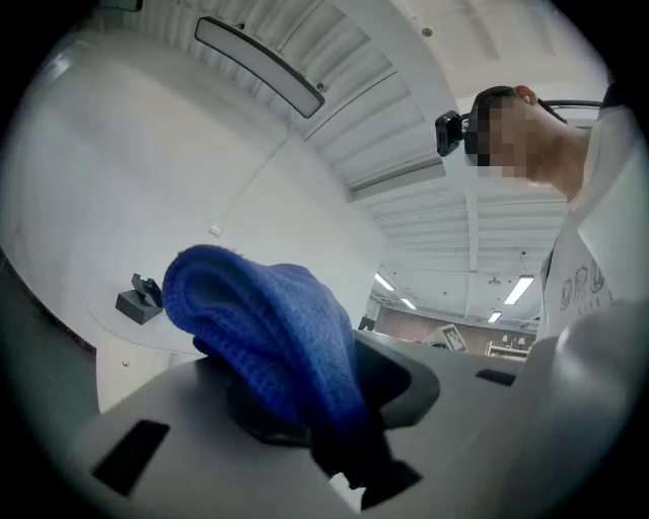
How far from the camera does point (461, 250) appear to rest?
1776 millimetres

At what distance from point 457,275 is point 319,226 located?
2.703m

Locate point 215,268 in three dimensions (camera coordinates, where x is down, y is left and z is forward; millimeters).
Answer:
(6, 54, 67)

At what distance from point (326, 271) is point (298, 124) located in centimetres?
151.5

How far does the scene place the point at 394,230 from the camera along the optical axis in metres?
2.096

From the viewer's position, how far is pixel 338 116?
3.408 ft

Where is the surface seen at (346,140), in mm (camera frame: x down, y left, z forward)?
(-1109, -205, 1239)

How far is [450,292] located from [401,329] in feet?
8.906

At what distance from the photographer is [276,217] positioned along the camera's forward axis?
3.968 ft

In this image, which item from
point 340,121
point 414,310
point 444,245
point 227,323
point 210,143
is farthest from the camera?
point 414,310

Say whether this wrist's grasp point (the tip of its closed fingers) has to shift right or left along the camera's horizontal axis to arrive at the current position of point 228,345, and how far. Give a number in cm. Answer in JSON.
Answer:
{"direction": "left", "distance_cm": 5.3}

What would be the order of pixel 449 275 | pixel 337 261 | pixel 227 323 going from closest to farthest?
1. pixel 227 323
2. pixel 337 261
3. pixel 449 275

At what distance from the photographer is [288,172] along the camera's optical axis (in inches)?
49.67

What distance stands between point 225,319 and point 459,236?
7.818ft

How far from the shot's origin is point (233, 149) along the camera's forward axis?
3.111ft

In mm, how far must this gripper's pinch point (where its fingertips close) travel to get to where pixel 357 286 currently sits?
1829

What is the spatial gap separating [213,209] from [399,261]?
9.626 ft

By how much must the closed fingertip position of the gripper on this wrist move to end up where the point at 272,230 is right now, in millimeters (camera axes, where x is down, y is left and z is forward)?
(-268, 432, 1082)

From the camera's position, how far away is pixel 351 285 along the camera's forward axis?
1791mm

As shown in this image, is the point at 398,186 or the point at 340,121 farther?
the point at 398,186

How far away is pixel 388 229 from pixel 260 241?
70.38 inches

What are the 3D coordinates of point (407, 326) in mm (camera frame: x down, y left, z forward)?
(2518, -2961, 4830)

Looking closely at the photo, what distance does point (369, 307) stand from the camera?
518.2cm

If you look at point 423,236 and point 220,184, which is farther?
point 423,236

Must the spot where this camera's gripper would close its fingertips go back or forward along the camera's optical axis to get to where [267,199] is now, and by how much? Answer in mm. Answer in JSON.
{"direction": "forward", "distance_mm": 1045}

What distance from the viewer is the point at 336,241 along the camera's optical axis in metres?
1.626

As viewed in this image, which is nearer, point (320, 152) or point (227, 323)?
point (227, 323)
